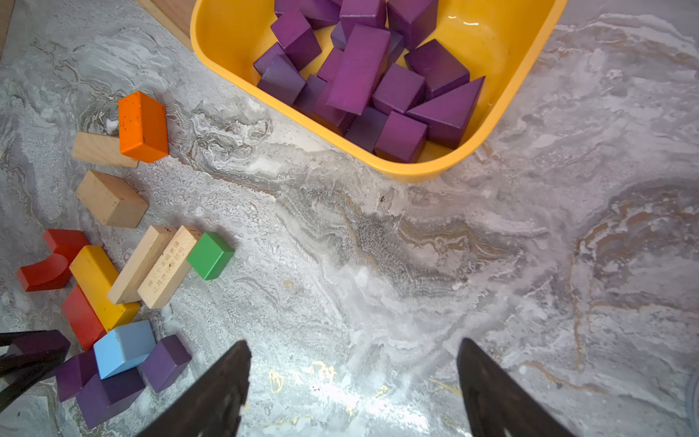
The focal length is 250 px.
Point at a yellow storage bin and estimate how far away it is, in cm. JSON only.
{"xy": [493, 34], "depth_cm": 19.6}
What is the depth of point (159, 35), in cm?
30.5
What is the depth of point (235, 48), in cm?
23.2
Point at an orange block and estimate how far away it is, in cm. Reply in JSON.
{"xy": [142, 113], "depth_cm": 25.2}
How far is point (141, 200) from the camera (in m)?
0.263
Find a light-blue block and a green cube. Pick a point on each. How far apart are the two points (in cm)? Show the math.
Light-blue block: at (122, 349), depth ≈ 21.2 cm
Green cube: at (209, 257), depth ≈ 22.1 cm
Difference across the image ≈ 10.2 cm
Depth difference = 22.1 − 21.2 = 0.9 cm
Total distance = √(difference across the image² + depth difference²) = √(10.2² + 0.9²) = 10.2 cm
